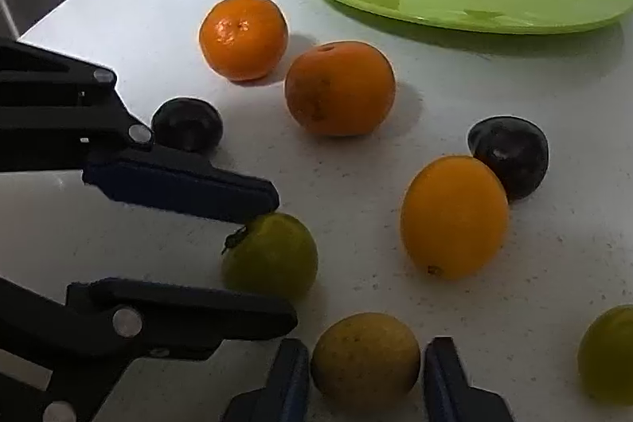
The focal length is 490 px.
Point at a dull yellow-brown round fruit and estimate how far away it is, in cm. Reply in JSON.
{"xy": [365, 360], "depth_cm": 10.9}
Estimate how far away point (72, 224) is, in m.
0.166
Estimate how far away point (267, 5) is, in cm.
19.5
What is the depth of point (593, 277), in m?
0.145
